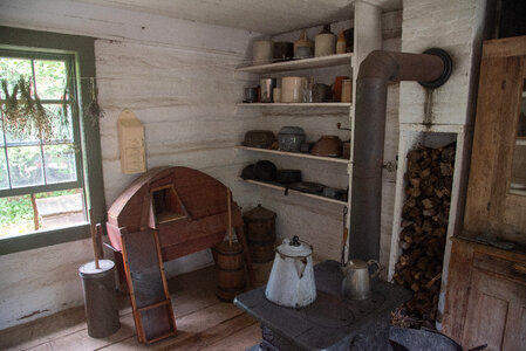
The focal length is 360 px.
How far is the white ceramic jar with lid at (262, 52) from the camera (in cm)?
363.9
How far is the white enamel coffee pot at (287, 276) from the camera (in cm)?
164.3
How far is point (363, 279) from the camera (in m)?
1.669
